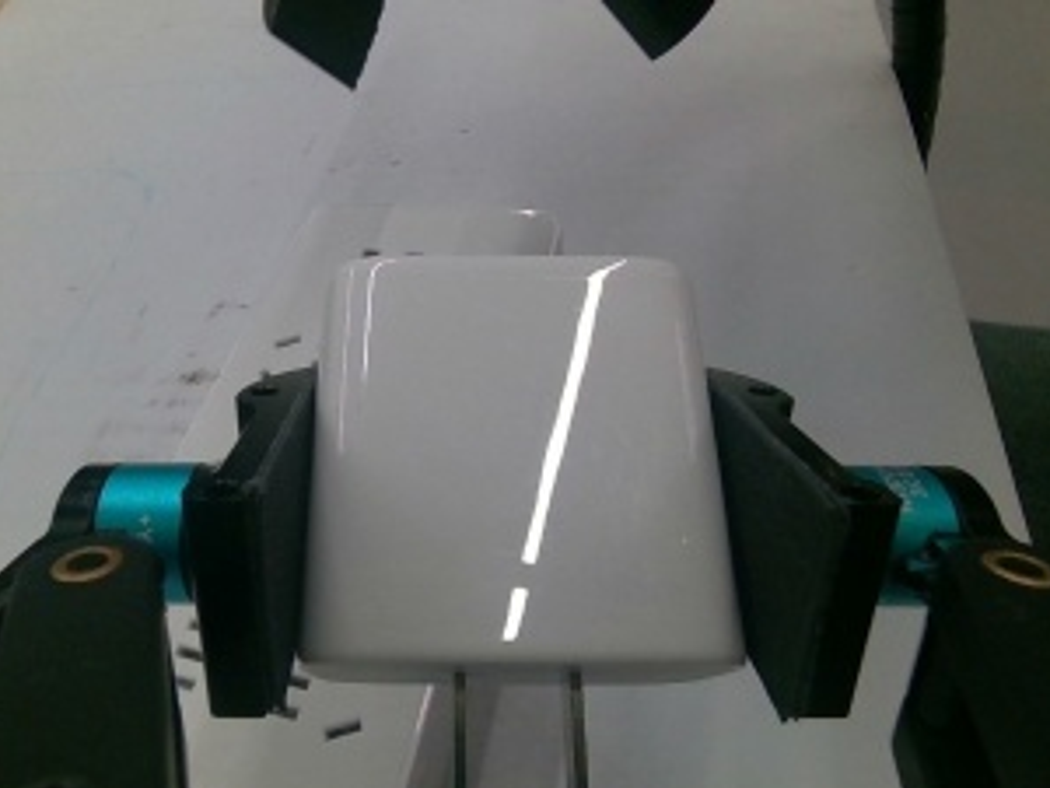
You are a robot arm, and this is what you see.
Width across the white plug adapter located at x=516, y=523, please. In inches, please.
1.7in
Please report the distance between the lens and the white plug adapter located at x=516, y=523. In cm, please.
7.7cm
